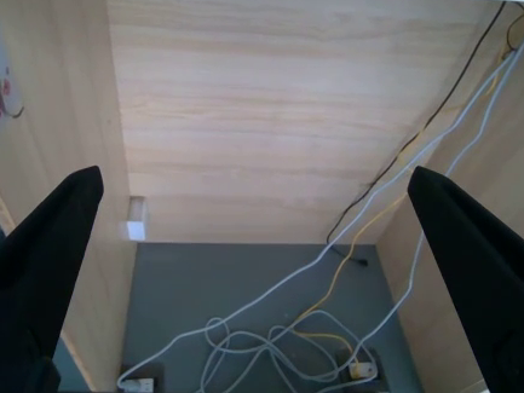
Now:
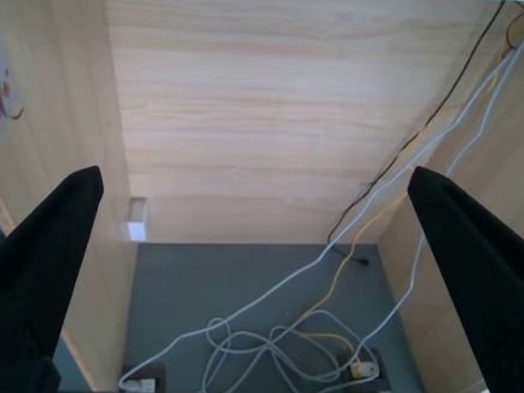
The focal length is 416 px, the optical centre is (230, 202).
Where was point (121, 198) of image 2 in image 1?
[121, 197]
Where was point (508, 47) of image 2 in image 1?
[509, 49]
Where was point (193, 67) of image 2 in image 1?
[193, 66]
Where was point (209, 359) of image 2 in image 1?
[208, 359]
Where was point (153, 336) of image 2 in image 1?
[151, 336]
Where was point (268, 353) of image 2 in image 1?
[266, 353]
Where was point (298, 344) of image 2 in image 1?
[296, 344]
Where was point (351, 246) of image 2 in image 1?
[350, 246]
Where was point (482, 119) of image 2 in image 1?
[482, 120]
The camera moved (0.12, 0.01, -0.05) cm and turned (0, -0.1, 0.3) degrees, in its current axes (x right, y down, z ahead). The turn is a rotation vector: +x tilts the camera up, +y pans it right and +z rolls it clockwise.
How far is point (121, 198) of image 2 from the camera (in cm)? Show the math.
In image 1: (121, 197)
Lens distortion: small
Without the rotation = (121, 197) rotated by (0, 0.1, -0.3) degrees = (122, 198)
Shift in x = 122 − 121 = 1 px, too small to triangulate
Depth by eye ≈ 84.5 cm
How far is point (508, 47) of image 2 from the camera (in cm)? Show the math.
In image 1: (509, 49)
Lens distortion: small
Without the rotation = (509, 49) rotated by (0, 0.1, -0.3) degrees = (509, 47)
Shift in x = 509 − 508 = 1 px, too small to triangulate
Depth by eye ≈ 74.3 cm
